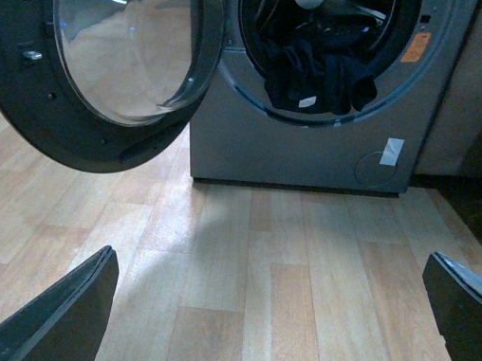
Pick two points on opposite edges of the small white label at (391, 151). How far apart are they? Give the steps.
True span ≈ 7.7 cm
Opposite edges: (387, 165), (396, 139)
Span in the image = √((396 − 387)² + (165 − 139)²) = 28 px
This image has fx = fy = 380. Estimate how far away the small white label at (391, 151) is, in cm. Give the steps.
Depth = focal length × true span / span in the image = 380 × 7.7 / 28 = 104.5 cm
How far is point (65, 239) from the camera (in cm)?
88.1
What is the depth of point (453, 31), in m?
0.828
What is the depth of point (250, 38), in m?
0.864
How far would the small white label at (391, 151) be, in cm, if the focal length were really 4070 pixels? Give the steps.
Depth = focal length × true span / span in the image = 4070 × 7.7 / 28 = 1119.2 cm
